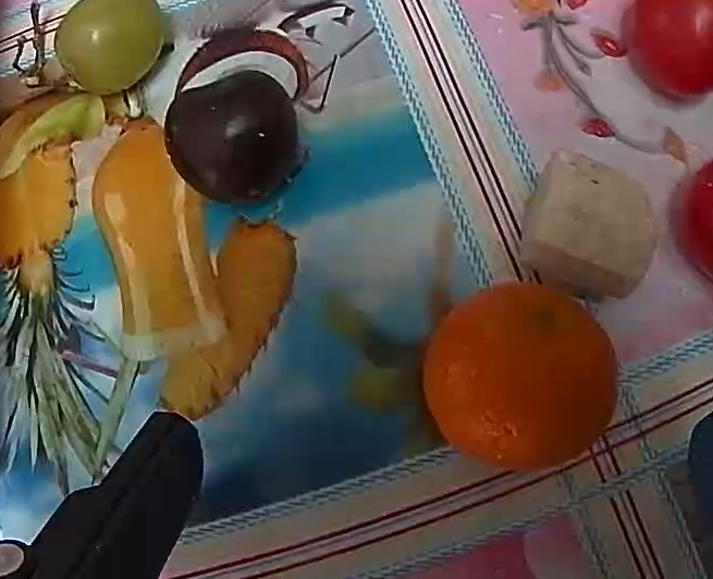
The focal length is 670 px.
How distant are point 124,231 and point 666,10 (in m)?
0.136

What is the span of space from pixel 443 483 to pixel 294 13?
0.391ft

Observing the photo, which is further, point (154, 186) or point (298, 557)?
point (154, 186)

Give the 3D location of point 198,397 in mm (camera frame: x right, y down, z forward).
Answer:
(-34, 23, 141)

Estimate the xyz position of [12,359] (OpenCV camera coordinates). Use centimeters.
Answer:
(-8.2, 1.8, 14.4)

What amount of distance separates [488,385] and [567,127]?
0.074 metres

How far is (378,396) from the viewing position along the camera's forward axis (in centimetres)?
13.9

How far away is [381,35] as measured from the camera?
0.159m

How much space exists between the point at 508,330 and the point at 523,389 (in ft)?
0.034

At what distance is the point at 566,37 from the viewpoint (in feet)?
0.515

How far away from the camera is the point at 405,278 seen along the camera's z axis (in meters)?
0.145

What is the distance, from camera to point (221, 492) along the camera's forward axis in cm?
13.5

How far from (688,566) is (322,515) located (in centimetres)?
7.9

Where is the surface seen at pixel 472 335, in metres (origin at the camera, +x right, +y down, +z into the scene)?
(0.020, 0.008, 0.114)

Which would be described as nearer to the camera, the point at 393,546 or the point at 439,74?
the point at 393,546

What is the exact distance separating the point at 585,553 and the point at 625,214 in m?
0.070

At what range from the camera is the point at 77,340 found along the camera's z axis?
0.145 meters

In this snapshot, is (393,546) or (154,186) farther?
(154,186)

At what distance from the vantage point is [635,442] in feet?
0.431

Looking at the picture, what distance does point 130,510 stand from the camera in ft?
0.288

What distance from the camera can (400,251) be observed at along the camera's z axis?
0.479ft
